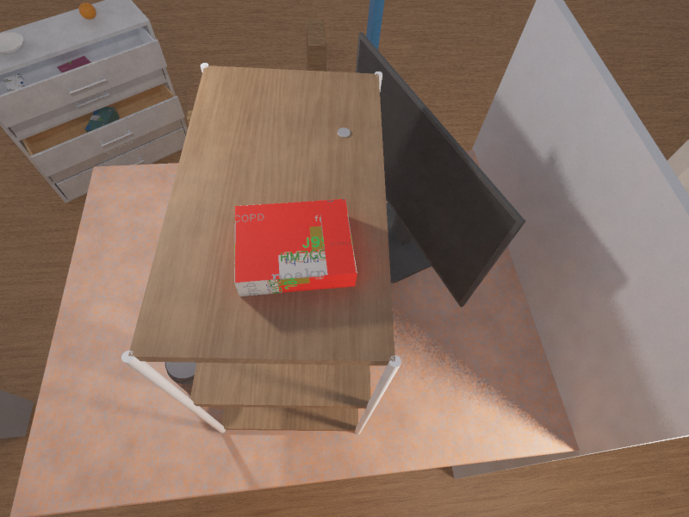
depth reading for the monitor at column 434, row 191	836mm
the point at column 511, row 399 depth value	928mm
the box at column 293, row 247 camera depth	473mm
